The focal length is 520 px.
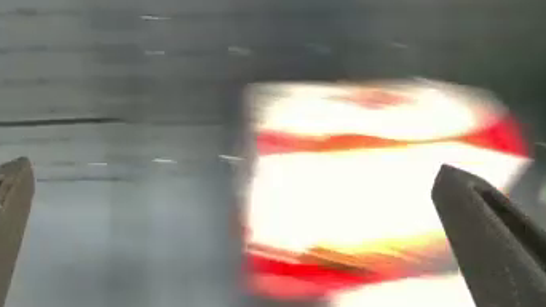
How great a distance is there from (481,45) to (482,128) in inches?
4.35

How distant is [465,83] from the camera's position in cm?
41.5

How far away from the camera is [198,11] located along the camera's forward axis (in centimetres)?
34.8

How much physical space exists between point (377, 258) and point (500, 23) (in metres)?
0.179

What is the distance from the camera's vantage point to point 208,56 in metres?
0.373

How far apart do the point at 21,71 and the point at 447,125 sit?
0.286 meters

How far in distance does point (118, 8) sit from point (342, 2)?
0.480ft

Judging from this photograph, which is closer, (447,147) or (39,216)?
(447,147)

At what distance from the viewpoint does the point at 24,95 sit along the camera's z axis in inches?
14.74

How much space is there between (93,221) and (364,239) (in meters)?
0.215

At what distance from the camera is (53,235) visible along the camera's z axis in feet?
1.303

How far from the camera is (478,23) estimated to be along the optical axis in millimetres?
380

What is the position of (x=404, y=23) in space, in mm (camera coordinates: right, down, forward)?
(86, -87, 373)

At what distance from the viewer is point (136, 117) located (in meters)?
0.404

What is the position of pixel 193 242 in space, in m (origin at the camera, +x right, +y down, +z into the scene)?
(-0.063, 0.069, 0.401)

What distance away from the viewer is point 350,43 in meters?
0.381

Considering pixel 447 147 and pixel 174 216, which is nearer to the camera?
pixel 447 147

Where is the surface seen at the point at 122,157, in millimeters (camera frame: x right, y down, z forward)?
(-128, 3, 429)

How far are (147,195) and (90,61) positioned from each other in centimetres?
12.5

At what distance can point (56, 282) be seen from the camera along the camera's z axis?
368 millimetres
